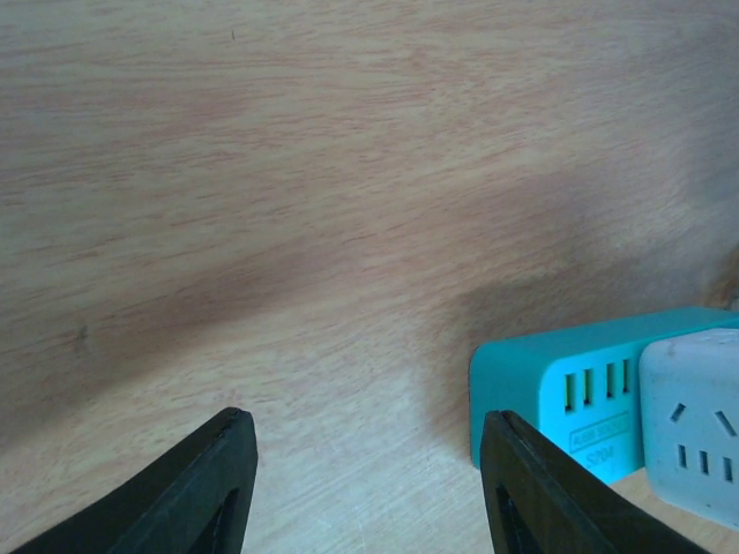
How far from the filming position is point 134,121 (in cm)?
11.0

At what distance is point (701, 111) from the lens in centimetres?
23.9

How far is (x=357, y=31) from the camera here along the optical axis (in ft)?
0.454

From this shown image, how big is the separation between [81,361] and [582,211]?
0.188 metres

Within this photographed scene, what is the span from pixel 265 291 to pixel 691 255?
230 millimetres

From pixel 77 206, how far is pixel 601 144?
199 millimetres

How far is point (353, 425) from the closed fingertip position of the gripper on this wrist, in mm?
48

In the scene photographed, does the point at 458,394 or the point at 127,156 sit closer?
the point at 127,156

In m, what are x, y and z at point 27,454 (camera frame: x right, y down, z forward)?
(-0.076, 0.041, 0.101)

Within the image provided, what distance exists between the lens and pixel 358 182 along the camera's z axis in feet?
0.459

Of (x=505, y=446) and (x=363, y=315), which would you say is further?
(x=363, y=315)

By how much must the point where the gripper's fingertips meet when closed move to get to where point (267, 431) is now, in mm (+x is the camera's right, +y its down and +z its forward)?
(-29, 11, 33)

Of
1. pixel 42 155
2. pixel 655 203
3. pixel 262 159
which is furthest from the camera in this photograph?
pixel 655 203

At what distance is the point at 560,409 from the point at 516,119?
106 millimetres

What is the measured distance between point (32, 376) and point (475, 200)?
14.0cm

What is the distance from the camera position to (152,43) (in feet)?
0.365

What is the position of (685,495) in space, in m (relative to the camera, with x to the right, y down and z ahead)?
(0.105, 0.073, 0.148)

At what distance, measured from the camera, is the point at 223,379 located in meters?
0.122

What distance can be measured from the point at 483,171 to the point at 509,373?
2.84 inches

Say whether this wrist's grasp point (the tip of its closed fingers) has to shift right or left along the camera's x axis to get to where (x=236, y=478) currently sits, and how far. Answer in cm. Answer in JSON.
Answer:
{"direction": "left", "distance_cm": 2.6}

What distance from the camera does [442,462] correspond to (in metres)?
0.159

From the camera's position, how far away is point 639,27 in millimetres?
210

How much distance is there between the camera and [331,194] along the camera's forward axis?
0.136 m

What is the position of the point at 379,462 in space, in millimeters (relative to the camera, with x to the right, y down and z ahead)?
(4, 61, 146)

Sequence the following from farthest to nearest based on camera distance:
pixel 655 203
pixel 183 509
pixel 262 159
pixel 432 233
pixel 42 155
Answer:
pixel 655 203, pixel 432 233, pixel 262 159, pixel 42 155, pixel 183 509

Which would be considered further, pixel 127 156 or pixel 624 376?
pixel 624 376

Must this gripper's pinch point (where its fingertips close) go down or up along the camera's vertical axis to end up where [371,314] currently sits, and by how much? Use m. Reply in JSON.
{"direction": "up", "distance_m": 0.021}
